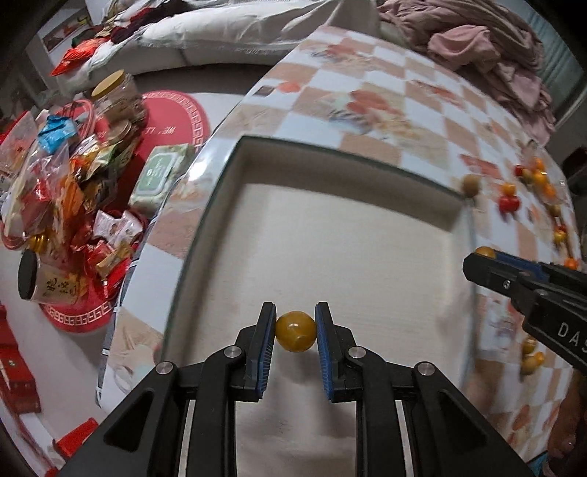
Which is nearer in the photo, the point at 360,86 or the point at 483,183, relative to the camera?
the point at 483,183

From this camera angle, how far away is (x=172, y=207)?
0.18 m

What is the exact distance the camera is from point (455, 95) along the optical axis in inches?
10.55

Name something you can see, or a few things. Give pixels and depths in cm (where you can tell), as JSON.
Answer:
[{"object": "yellow tomato", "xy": [295, 331], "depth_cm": 11.1}, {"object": "square dark-rimmed tray", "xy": [330, 239], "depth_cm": 17.3}, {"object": "red mat", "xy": [172, 117], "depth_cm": 46.8}, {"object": "white sofa", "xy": [228, 29]}]

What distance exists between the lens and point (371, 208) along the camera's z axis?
18.4 centimetres

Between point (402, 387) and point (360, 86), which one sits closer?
point (402, 387)

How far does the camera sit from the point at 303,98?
0.23 metres

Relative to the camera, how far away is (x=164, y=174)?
1.120ft

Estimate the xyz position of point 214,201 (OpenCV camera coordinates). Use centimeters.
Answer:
(-5.6, -3.4, 14.6)

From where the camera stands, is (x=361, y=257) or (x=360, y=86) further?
(x=360, y=86)

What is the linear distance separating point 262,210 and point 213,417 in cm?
15.5

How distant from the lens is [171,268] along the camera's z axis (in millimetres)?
165

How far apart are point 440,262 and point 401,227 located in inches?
1.92

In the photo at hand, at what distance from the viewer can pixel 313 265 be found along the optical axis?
0.17 meters

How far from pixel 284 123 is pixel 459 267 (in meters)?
0.22

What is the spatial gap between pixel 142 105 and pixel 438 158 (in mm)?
720

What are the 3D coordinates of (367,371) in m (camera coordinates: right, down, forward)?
(0.024, 0.040, 0.065)

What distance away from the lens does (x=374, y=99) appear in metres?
0.23
